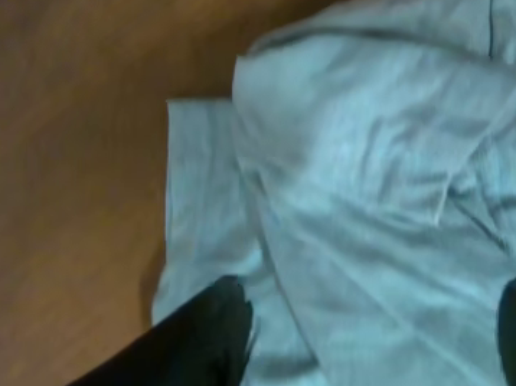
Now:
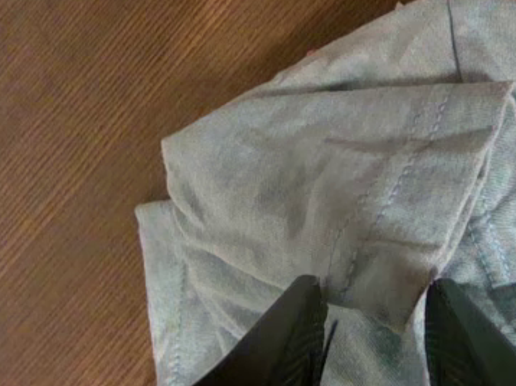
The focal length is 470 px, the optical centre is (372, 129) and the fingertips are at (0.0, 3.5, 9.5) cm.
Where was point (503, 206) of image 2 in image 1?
[506, 132]
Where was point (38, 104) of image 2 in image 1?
out of view
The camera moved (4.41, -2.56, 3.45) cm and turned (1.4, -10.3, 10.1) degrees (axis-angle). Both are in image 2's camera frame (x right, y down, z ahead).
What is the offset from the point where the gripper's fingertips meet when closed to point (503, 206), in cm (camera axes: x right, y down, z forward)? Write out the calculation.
Same point in image 1: (506, 132)
Lens distortion: small
With the camera's turn undone = (506, 132) rotated by (-1.4, 10.3, -10.1) degrees = (602, 111)
Disparity in x = 602 - 503 = 99 px
Pixels from centre = 602 - 372 = 230 px
Depth = (focal length * move right - pixels from centre * move ahead) / disparity = (470 * 4.41 - 230 * 3.45) / 99 = (2072.7 - 793.5) / 99 = 1279.2 / 99 = 12.9 cm
Right of the camera = (x - centre x) * depth / focal length = (503 - 372) * 12.9 / 470 = 3.6 cm
Down from the camera = (y - centre y) * depth / focal length = (206 - 129) * 12.9 / 470 = 2.1 cm
From the fingertips = (right, down, depth) - fingertips = (3.6, 2.1, 12.9) - (0.0, 3.5, 9.5) = (3.6, -1.4, 3.4) cm
Would closing now pinch that exact spot? no
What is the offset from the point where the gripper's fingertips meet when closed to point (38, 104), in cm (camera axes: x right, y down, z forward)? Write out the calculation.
Same point in image 1: out of view, so can't triangulate
Depth ≈ 21.5 cm
Right of the camera ≈ -15.5 cm
Down from the camera ≈ -1.2 cm
From the fingertips = (right, down, depth) - fingertips = (-15.5, -1.2, 21.5) - (0.0, 3.5, 9.5) = (-15.5, -4.7, 12.0) cm
Would closing now pinch that exact spot? no
